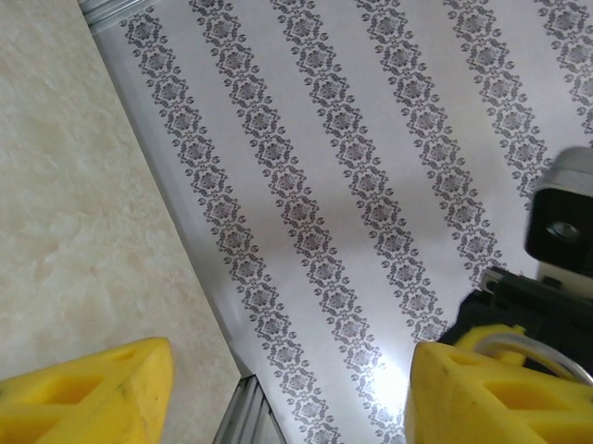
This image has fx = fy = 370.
Query: Tell which is farther away: the surface at 425,407 or the surface at 229,289.
Result: the surface at 229,289
Query: Looking at this photo, what's the depth of the surface at 288,204? Round it.
Result: 26 inches
Query: Checking: how far is the surface at 347,52 from the surface at 425,407? Round it.
Result: 26 inches
Query: Tell me the distance from the viewpoint to the surface at 347,52. Round it.
Result: 25 inches
